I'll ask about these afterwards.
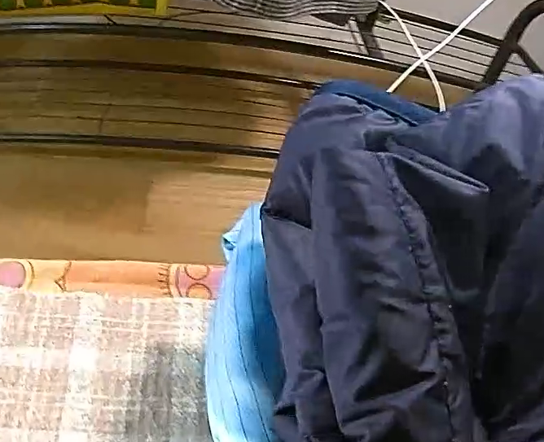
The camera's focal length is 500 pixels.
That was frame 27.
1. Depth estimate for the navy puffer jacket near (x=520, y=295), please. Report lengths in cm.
12.6 cm
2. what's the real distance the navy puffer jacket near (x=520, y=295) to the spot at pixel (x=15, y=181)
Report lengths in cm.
77.0 cm
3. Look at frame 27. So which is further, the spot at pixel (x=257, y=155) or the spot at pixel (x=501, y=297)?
the spot at pixel (x=257, y=155)
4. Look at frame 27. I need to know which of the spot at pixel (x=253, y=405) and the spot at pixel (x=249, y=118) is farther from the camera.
the spot at pixel (x=249, y=118)
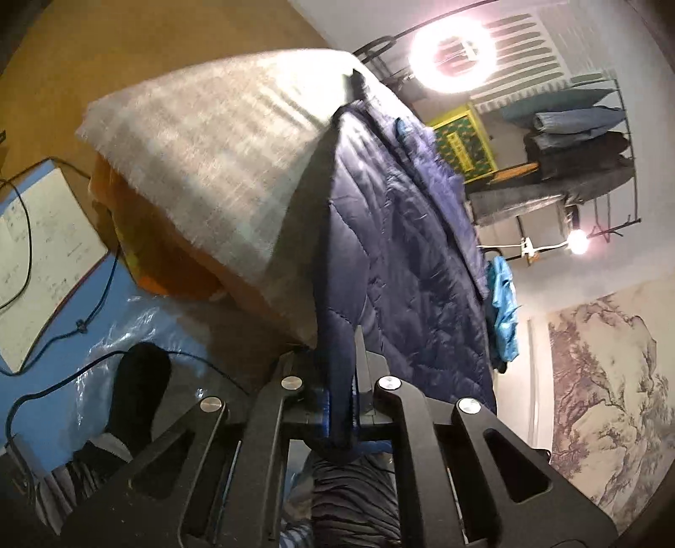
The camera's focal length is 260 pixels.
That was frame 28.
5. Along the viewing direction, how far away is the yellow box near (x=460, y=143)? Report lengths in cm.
103.8 cm
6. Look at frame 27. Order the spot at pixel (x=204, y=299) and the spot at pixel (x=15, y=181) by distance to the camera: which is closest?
the spot at pixel (x=204, y=299)
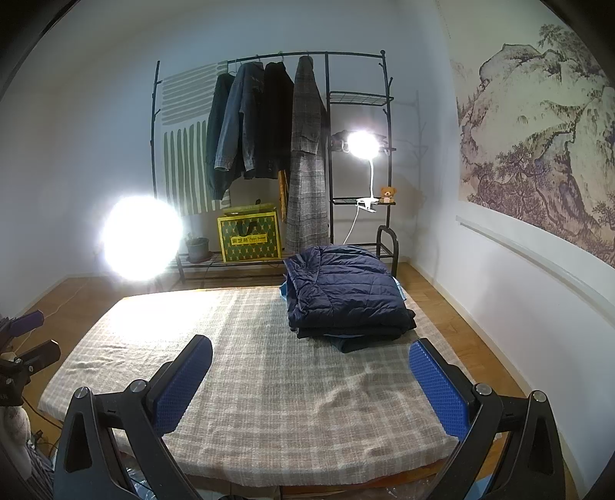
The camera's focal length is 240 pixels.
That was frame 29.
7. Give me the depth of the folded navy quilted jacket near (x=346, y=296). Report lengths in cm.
57.6 cm
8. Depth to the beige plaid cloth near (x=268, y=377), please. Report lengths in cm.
47.8 cm
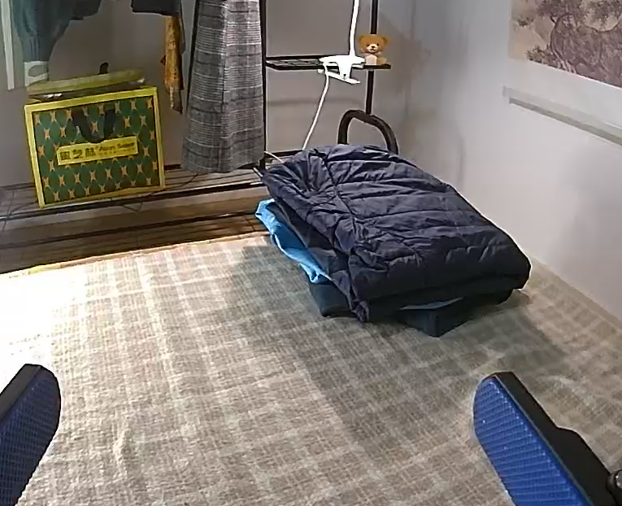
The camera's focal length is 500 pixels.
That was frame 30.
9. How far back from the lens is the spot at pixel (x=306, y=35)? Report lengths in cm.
154.0 cm
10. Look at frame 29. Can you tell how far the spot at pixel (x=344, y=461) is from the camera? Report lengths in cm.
28.9 cm
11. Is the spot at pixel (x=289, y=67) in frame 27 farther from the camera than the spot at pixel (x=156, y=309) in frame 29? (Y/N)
Y
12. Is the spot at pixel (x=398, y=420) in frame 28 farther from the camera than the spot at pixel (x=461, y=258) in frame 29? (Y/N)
N
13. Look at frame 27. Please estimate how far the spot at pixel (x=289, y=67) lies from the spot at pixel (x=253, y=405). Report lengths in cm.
98.4 cm
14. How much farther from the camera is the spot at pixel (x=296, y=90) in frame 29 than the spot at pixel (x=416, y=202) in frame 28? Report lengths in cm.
50.4 cm
